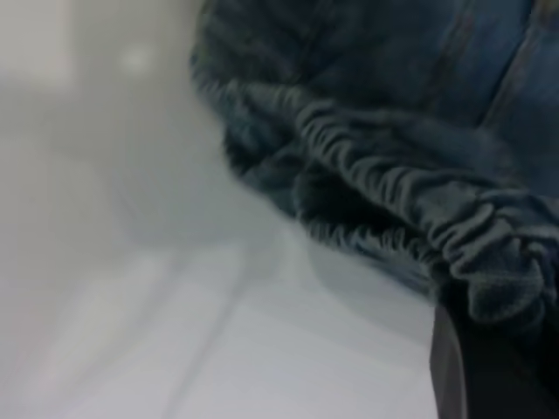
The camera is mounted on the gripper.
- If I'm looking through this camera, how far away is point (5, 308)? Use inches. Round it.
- 11 in
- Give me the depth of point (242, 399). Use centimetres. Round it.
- 33 cm
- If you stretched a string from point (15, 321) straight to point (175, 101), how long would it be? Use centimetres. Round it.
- 14 cm
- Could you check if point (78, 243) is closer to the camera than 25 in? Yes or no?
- Yes
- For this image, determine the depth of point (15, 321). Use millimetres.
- 284 mm
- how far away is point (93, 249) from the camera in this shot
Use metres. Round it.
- 0.29 m
